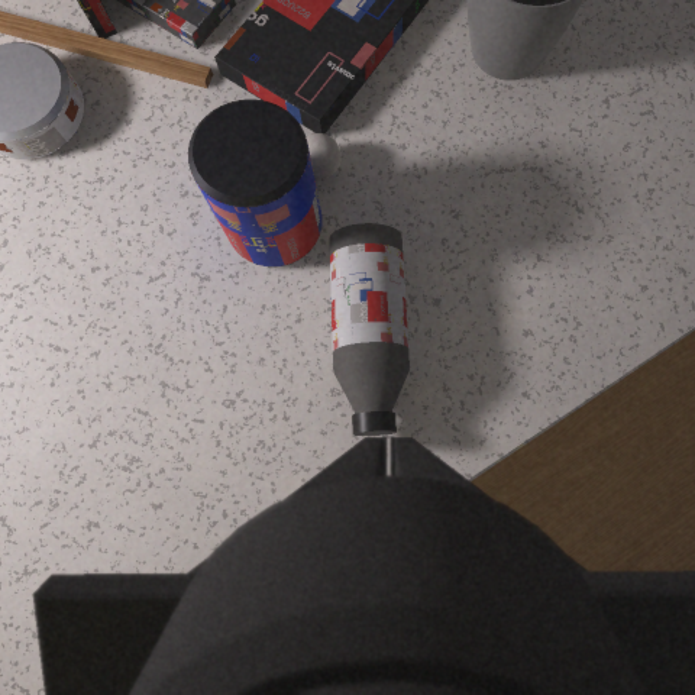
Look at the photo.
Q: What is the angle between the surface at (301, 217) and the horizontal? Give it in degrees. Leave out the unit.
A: 90
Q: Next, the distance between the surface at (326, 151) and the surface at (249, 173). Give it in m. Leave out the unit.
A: 0.107
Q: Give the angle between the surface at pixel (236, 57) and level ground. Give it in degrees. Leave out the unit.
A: 0
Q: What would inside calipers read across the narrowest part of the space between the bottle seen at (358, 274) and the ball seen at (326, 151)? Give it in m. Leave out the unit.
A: 0.057
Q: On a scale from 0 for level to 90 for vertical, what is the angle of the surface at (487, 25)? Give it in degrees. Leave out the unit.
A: 83
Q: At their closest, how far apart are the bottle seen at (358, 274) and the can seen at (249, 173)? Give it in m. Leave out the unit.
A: 0.014
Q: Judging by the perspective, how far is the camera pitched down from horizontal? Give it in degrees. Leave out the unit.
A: 76
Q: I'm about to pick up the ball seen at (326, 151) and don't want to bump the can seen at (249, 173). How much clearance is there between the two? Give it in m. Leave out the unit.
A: 0.006
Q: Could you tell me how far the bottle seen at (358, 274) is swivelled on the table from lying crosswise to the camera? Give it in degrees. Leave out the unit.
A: 88
